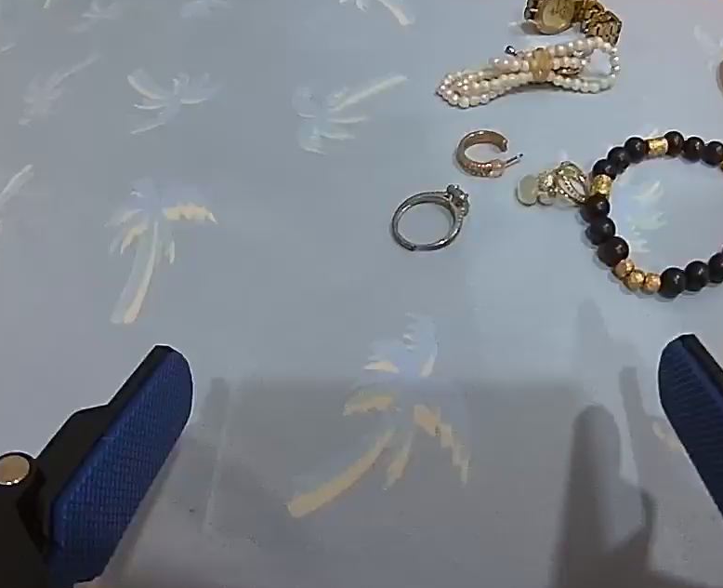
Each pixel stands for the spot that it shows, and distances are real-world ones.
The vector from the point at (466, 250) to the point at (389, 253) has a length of 2.2cm.
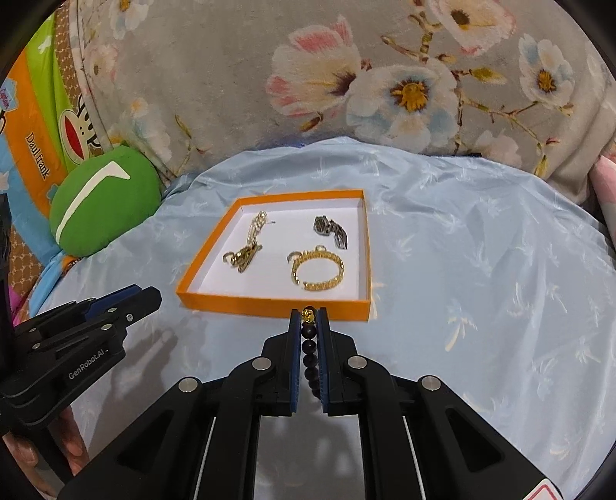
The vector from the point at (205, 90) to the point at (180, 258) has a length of 34.1cm.
